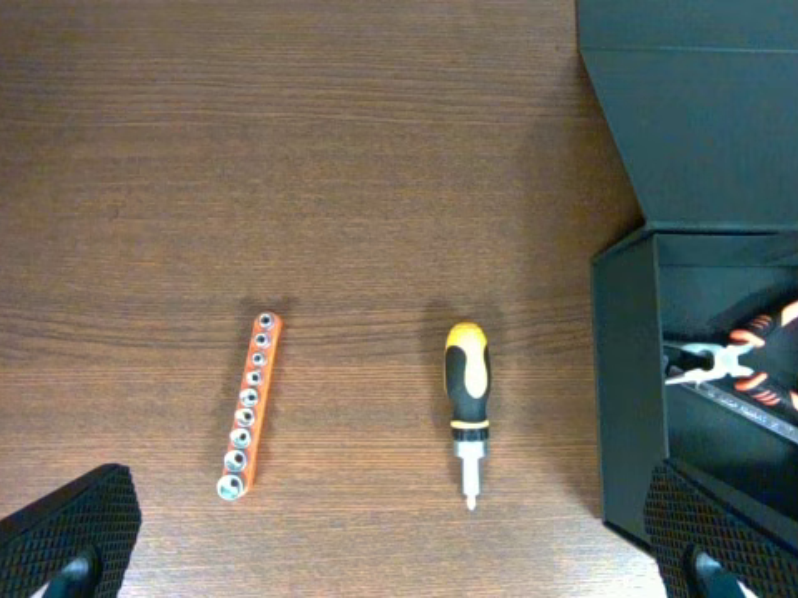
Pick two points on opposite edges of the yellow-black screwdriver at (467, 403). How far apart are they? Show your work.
Actual size ≈ 12.1 cm
Edge pixels: (467, 323), (467, 507)
Size in the image = 507 − 323 = 184 px
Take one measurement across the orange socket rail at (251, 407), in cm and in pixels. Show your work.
Actual size ≈ 12.0 cm
Edge pixels: (231, 501), (273, 314)
Size in the image = √((273 − 231)² + (501 − 314)²) = 192 px
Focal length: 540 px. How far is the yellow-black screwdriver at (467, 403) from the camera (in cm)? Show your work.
Distance from the camera = focal length × actual size ÷ size in the image = 540 × 12.1 ÷ 184 = 35.5 cm
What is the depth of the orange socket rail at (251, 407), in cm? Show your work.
Distance from the camera = focal length × actual size ÷ size in the image = 540 × 12.0 ÷ 192 = 33.8 cm
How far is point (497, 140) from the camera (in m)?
0.399
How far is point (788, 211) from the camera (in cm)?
31.2
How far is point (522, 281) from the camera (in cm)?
38.2
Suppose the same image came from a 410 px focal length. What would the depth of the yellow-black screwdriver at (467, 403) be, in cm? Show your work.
Distance from the camera = focal length × actual size ÷ size in the image = 410 × 12.1 ÷ 184 = 27.0 cm
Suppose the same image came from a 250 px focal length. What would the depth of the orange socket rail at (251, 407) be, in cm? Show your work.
Distance from the camera = focal length × actual size ÷ size in the image = 250 × 12.0 ÷ 192 = 15.6 cm
